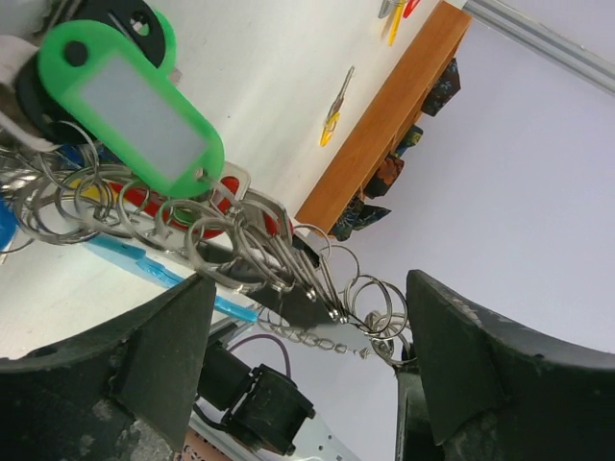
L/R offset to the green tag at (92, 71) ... left: 0.049 metres
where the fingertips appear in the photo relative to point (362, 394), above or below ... above
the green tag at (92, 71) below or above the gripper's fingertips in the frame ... above
